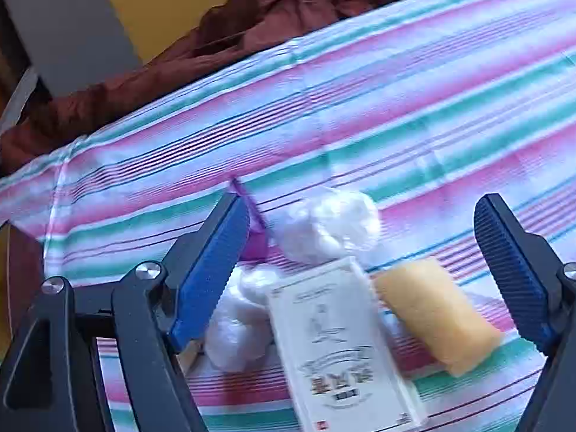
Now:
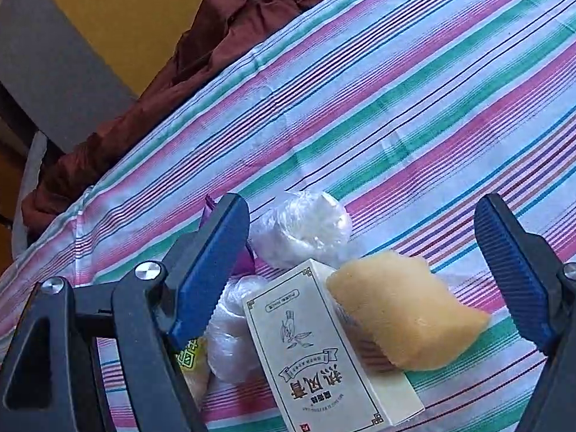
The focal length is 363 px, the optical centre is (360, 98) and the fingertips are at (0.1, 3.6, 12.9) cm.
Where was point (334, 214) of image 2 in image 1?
[369, 217]
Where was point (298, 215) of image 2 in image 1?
[336, 211]
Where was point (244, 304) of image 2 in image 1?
[268, 292]
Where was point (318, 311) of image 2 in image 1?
[355, 308]
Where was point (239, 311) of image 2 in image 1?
[256, 298]
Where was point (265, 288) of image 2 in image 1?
[295, 278]
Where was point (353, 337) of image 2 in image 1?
[389, 336]
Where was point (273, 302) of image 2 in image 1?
[303, 293]
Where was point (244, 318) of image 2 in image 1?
[263, 307]
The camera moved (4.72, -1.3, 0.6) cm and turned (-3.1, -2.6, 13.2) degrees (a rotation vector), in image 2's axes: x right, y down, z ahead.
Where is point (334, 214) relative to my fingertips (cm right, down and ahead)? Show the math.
Match in image 1: (369, 217)
Lens distortion: small
With the camera's turn undone = (369, 217) rotated by (3.1, 2.6, -13.2) degrees = (410, 189)
Disparity in x = 410 − 334 = 76 px
Pixels from centre = 410 − 360 = 50 px
Depth = (focal length × move right − pixels from centre × move ahead) ÷ disparity = (363 × 4.72 − 50 × 0.6) ÷ 76 = (1713.36 − 30) ÷ 76 = 1683.36 ÷ 76 = 22.1 cm
Right of the camera ≈ -1.6 cm
Down from the camera ≈ 7.3 cm
Offset = (right, down, depth) − fingertips = (-1.6, 7.3, 22.1) − (0.1, 3.6, 12.9) = (-1.7, 3.7, 9.2) cm
Between the fingers? no
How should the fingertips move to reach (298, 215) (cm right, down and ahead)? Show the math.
Match in image 1: (336, 211)
Lens distortion: small
With the camera's turn undone = (336, 211) rotated by (3.1, 2.6, -13.2) degrees = (376, 190)
Disparity in x = 376 − 298 = 78 px
Pixels from centre = 376 − 360 = 16 px
Depth = (focal length × move right − pixels from centre × move ahead) ÷ disparity = (363 × 4.72 − 16 × 0.6) ÷ 78 = (1713.36 − 9.6) ÷ 78 = 1703.76 ÷ 78 = 21.8 cm
Right of the camera ≈ -3.9 cm
Down from the camera ≈ 7.4 cm
Offset = (right, down, depth) − fingertips = (-3.9, 7.4, 21.8) − (0.1, 3.6, 12.9) = (-4.0, 3.8, 8.9) cm
Between the fingers? no
